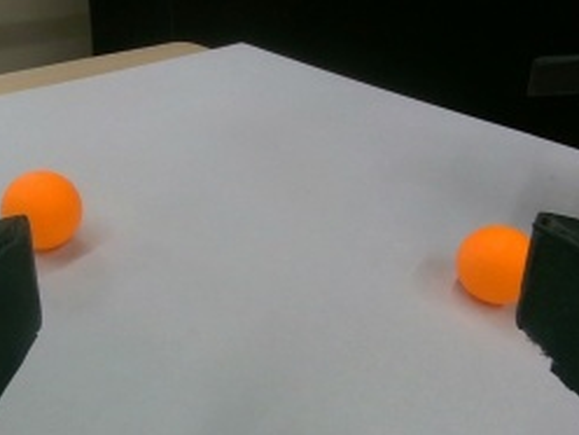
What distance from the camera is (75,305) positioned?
8.94 inches

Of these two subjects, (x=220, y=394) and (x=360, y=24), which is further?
(x=360, y=24)

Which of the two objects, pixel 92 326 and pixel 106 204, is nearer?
pixel 92 326

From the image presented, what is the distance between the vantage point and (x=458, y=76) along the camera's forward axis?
919mm

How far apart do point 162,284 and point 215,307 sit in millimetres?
31

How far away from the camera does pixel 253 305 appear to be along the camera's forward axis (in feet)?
0.820

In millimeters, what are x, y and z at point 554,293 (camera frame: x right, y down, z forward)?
(39, 11, 81)

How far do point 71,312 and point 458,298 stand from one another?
199 millimetres

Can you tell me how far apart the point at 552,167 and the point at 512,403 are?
0.919ft

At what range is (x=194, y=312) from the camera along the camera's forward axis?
0.782ft

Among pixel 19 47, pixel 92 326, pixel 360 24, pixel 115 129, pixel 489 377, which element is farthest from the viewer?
pixel 19 47

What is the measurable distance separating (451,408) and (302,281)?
9.0 centimetres

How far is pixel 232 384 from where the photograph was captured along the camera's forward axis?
209 mm

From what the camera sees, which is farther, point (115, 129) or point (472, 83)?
point (472, 83)

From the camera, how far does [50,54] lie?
1.605 m

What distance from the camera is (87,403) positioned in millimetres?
187

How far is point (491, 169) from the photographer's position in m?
0.428

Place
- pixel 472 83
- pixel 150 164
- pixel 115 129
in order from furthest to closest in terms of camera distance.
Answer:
pixel 472 83 → pixel 115 129 → pixel 150 164

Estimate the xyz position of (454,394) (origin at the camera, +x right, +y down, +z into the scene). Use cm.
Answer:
(6.9, 7.5, 22.9)

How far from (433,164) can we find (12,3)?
4.960ft

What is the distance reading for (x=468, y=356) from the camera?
249 millimetres

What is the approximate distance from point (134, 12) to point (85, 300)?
130.5 centimetres

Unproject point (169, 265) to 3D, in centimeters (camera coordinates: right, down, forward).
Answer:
(-6.4, 2.5, 26.4)
